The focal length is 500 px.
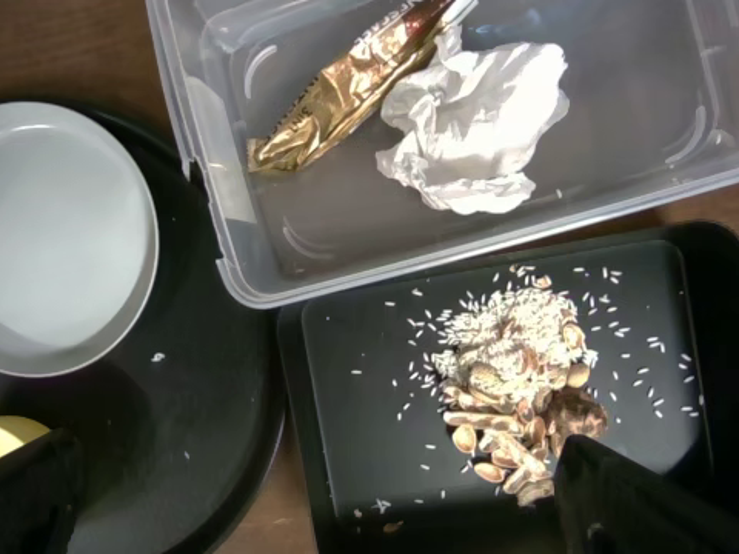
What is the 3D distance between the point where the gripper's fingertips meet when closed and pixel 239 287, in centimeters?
15.2

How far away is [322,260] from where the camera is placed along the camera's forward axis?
33.2 centimetres

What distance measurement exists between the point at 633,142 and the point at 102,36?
1.202 ft

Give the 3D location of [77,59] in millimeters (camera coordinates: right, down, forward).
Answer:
(-208, -156, 334)

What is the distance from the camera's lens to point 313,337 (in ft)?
1.11

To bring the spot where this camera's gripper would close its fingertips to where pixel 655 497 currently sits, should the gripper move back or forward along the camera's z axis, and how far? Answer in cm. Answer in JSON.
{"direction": "back", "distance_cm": 2.1}

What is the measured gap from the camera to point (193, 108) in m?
0.24

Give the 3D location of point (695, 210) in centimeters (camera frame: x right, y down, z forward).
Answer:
(20.6, -4.3, 34.0)

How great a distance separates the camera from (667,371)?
342 millimetres

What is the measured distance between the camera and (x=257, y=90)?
1.081ft

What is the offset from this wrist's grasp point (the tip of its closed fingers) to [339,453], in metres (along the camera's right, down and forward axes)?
(-0.011, 0.086, 0.248)

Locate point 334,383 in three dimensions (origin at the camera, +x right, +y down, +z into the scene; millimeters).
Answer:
(-24, 73, 341)

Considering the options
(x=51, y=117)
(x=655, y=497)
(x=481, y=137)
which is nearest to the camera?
(x=655, y=497)

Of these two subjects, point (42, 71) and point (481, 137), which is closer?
point (481, 137)

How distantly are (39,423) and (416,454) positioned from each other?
0.27m

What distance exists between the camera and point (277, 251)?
1.082 ft

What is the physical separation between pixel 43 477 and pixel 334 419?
0.27 meters

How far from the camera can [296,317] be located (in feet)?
1.10

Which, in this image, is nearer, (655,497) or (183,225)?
(655,497)

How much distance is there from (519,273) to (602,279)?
5.3 cm

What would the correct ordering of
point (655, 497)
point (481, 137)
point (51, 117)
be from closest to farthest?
1. point (655, 497)
2. point (481, 137)
3. point (51, 117)

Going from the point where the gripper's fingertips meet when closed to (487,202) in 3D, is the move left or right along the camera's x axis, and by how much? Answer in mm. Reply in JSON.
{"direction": "right", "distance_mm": 78}

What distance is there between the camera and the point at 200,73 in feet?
0.90

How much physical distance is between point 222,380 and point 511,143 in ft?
0.78

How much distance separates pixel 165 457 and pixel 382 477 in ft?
0.51

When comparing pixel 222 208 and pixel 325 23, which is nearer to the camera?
pixel 222 208

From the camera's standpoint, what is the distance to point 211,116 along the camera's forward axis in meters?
0.27
